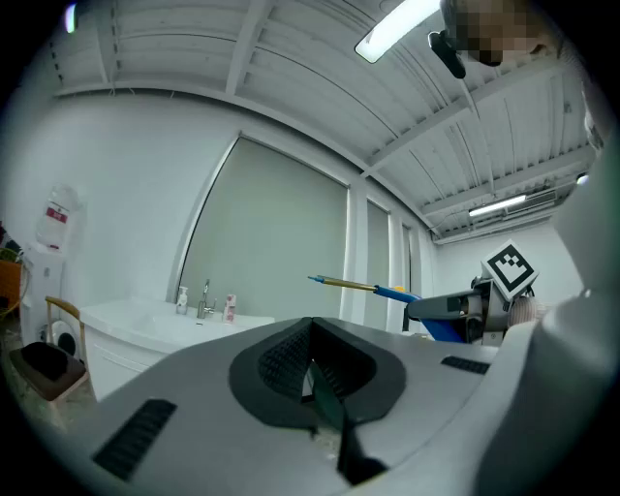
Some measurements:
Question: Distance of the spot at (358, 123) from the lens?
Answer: Roughly 133.2 cm.

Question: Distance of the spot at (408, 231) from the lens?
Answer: Roughly 272.8 cm.

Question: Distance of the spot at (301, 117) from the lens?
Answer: Roughly 134.6 cm.

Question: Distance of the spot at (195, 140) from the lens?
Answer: Roughly 91.7 cm.

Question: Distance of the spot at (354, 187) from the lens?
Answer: Roughly 187.7 cm.

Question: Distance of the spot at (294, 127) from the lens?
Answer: Roughly 133.1 cm.

